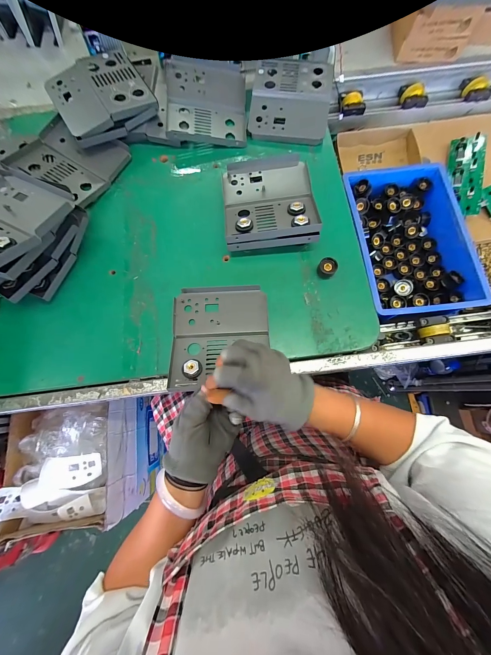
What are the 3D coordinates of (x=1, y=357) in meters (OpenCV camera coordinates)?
(-0.419, 0.051, 0.441)

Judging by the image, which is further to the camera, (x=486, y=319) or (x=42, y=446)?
(x=42, y=446)

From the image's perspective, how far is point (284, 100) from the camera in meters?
0.515

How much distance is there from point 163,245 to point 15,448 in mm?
688

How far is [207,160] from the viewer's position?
21.14 inches

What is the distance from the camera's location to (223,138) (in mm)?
528

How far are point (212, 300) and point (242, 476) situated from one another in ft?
0.896

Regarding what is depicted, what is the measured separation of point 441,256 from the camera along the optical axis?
51.9 cm

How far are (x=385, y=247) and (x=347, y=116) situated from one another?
1.094 feet

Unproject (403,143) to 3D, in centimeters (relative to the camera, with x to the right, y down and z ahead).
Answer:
(36.6, -42.6, 59.7)

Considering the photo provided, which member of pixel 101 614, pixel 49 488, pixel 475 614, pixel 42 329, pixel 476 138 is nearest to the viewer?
pixel 475 614

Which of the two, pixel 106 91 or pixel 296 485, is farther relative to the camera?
pixel 106 91

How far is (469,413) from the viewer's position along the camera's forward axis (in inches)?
37.80

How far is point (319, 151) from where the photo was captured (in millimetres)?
520

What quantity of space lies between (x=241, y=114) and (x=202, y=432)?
0.618 meters

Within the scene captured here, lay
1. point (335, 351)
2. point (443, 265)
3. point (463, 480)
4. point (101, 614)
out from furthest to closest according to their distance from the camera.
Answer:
point (443, 265)
point (335, 351)
point (101, 614)
point (463, 480)

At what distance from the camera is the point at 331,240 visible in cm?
47.2

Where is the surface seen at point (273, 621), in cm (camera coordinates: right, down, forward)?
(2.0, 21.3, 18.6)

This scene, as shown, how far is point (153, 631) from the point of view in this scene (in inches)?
7.50

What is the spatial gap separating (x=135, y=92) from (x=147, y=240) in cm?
28.9

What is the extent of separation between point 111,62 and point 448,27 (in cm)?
68.2

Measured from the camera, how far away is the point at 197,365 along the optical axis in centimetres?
39.6
